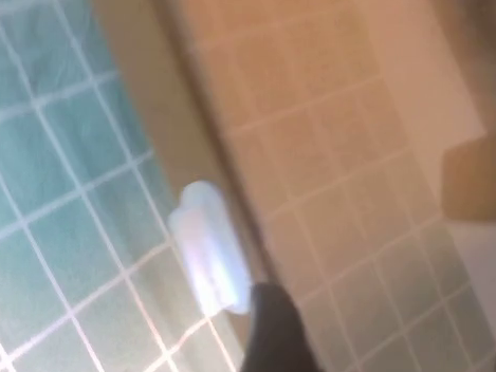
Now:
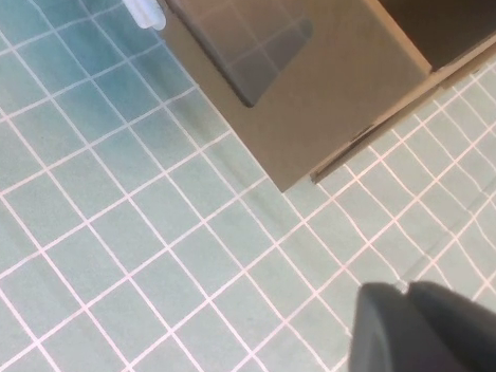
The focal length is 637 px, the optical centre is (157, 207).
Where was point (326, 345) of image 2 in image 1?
out of view
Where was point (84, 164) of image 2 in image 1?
out of view
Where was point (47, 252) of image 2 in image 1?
out of view
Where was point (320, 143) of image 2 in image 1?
out of view
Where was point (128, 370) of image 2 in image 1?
out of view
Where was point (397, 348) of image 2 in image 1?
on the gripper
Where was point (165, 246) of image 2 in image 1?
out of view
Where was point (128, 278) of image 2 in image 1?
out of view
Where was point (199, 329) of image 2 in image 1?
out of view
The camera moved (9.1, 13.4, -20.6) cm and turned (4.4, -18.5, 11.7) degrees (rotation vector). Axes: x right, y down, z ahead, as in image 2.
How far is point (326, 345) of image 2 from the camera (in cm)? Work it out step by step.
Match in image 1: out of view, so can't triangulate
Estimated depth ≈ 47.6 cm
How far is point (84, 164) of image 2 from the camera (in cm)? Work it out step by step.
Match in image 1: out of view, so can't triangulate
Estimated depth ≈ 46.6 cm
